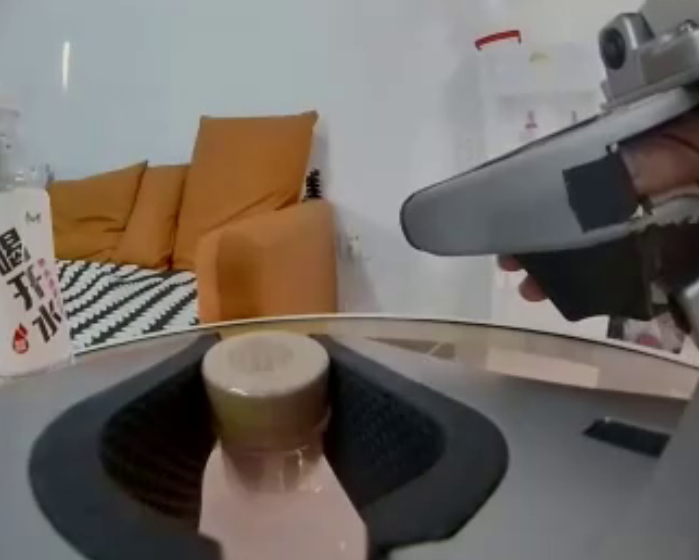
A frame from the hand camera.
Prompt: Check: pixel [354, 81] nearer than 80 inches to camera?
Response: Yes

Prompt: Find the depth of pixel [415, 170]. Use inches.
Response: 42.0

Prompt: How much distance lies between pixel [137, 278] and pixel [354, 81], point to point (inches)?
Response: 36.5

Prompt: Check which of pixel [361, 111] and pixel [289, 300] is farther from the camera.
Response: pixel [361, 111]

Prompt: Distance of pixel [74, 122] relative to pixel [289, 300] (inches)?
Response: 59.0

